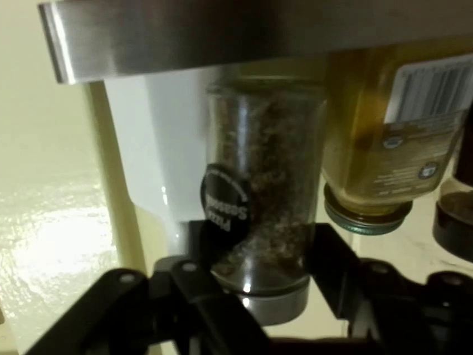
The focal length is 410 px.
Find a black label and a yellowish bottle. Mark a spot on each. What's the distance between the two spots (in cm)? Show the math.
Black label: at (223, 190), depth ≈ 13.9 cm
Yellowish bottle: at (401, 87), depth ≈ 14.8 cm
Gap in the image plane ≈ 7.5 cm
Depth gap = 14.8 - 13.9 = 0.9 cm
Straight-line distance = √(gap in the image plane² + depth gap²) = √(7.5² + 0.9²) = 7.6 cm
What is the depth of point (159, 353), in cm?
29.6
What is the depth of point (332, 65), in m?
0.17
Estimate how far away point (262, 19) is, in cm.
12.3
